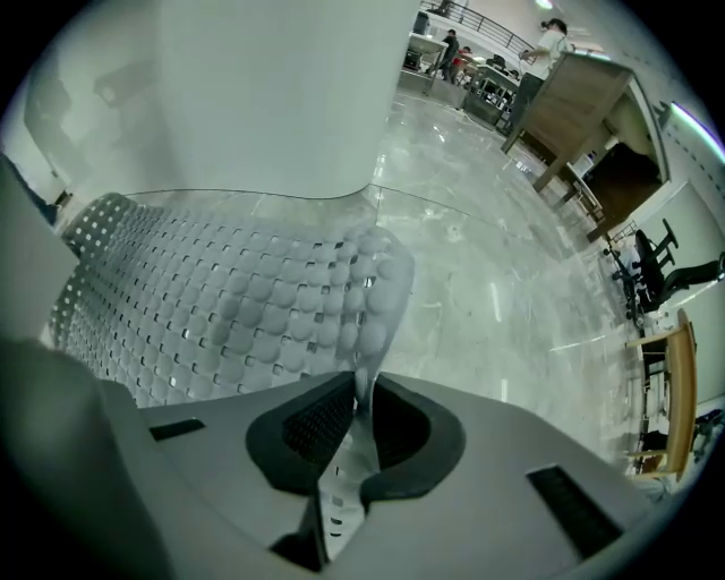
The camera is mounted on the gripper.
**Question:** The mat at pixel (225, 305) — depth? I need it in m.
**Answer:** It's about 0.149 m away.

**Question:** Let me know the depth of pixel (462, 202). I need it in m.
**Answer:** It's roughly 0.292 m from the lens.

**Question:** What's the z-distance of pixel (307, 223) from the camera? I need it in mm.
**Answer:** 209 mm from the camera.

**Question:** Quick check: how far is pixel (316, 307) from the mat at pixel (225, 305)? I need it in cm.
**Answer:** Close to 9.6 cm.

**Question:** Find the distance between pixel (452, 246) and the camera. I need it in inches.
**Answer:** It's about 9.1 in away.

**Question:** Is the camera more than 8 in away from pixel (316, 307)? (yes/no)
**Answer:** No

